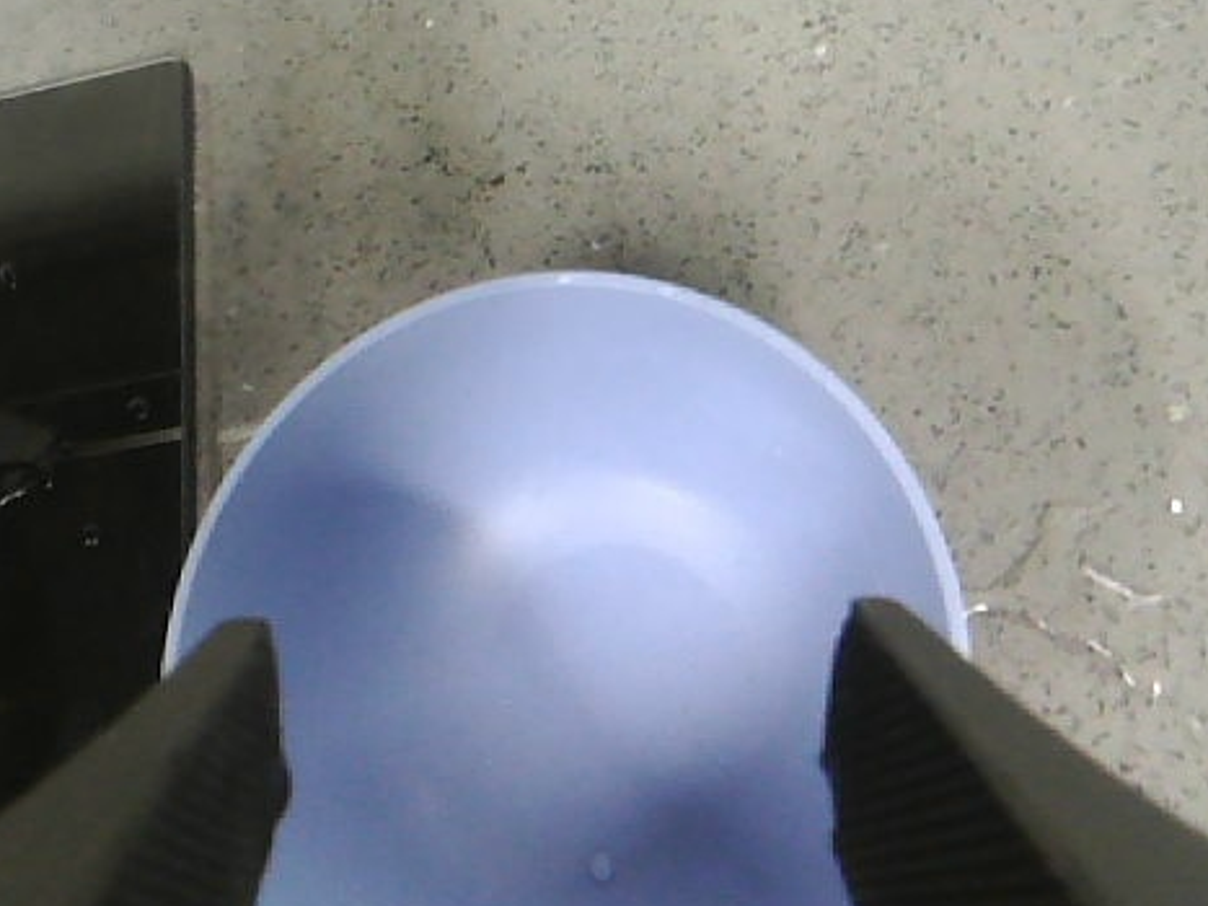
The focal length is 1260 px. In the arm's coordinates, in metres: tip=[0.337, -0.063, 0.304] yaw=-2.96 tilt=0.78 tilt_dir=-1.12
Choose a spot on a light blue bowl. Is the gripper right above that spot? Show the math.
Light blue bowl: at (554, 542)
Going straight down, the gripper lands at: (774, 791)
Gap right in the image ≈ -0.047 m
Gap up in the image ≈ 0.058 m
Image right, in the arm's axes = (cos(yaw), sin(yaw)) = (cos(-2.96), sin(-2.96)) = (-0.984, -0.181)
Image up, in the arm's axes = (-sin(yaw), cos(yaw)) = (0.181, -0.984)
Move = gap right · image right + gap up · image up = -0.047 · (-0.984, -0.181) + 0.058 · (0.181, -0.984) = (0.057, -0.049) m
Target = tip + move = (0.337, -0.063) + (0.057, -0.049) = (0.394, -0.112) m
Distance to move = √(0.057² + (-0.049)²) = 0.075 m
Lined up (within 0.02 m)? 0.075 ≥ 0.02, so no
